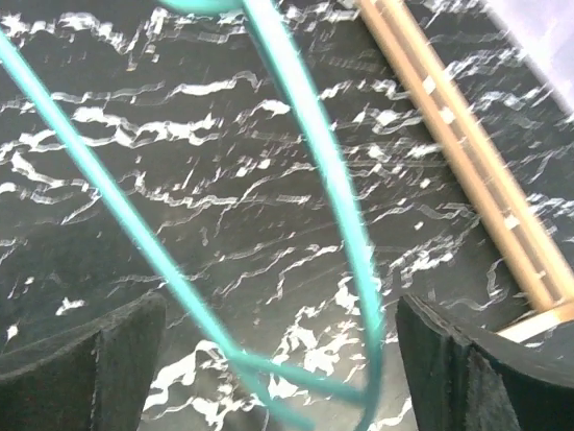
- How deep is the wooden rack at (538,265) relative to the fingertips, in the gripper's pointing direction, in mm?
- 127 mm
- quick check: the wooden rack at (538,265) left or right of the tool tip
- right
